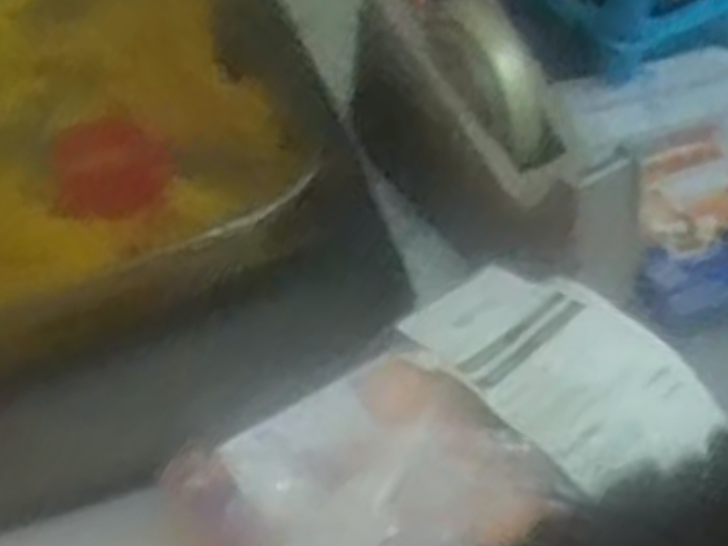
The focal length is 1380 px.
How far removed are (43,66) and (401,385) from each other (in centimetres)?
34.7

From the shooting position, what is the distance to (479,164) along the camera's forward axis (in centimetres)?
69.3

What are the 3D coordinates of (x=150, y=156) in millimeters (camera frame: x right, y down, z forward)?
(-115, -63, 740)

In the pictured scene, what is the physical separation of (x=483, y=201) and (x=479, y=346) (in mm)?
154

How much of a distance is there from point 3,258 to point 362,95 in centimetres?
21.2

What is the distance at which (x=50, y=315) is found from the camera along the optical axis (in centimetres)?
68.2

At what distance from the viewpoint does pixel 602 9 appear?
2.504ft

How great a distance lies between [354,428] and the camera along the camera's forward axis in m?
0.55

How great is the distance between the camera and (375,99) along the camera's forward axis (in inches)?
29.36

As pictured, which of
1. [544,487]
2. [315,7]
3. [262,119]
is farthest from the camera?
[315,7]

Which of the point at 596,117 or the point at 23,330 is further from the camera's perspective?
the point at 596,117

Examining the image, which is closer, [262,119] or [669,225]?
[669,225]

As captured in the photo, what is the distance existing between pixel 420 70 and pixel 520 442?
22.8 cm

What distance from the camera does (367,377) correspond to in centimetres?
56.5

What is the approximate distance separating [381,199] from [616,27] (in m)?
0.17

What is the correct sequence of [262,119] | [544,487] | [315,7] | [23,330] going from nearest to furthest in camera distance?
[544,487] → [23,330] → [262,119] → [315,7]

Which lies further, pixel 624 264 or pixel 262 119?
pixel 262 119

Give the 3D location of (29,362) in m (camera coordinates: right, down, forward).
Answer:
(-0.166, 0.045, 0.684)

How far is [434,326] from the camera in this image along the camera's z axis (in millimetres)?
592

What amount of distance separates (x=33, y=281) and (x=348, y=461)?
8.67 inches

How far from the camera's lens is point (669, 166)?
29.87 inches

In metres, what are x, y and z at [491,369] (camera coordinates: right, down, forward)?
(0.052, 0.039, 0.558)

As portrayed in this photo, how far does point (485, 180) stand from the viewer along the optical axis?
2.283ft
